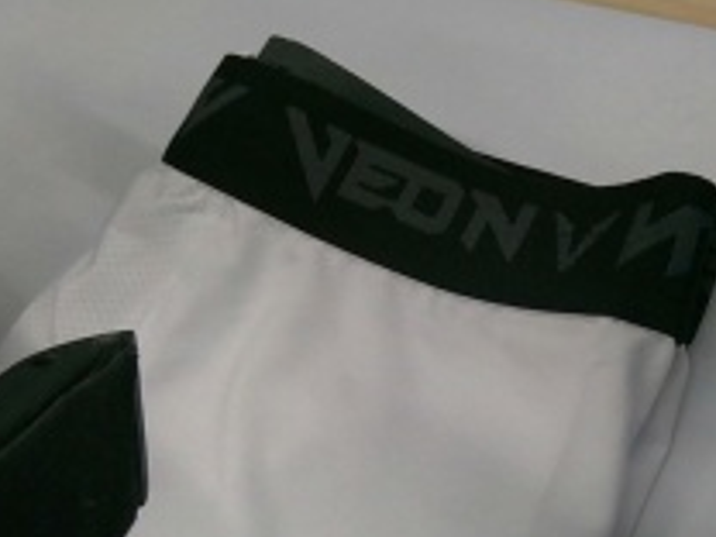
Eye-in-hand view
Does this frame include the waistband?
yes

